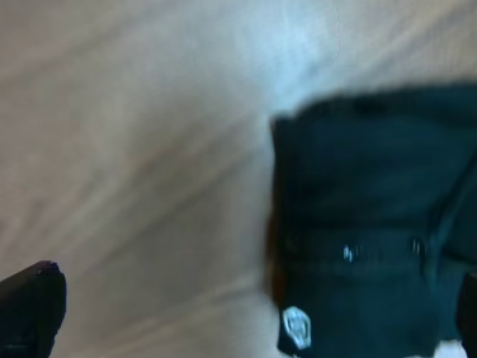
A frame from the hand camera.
**Question:** What's the fingertip-to-target distance if the target is the black fabric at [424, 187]? Use cm. Reply in plain English.
**Answer:** Distance is 23.0 centimetres.

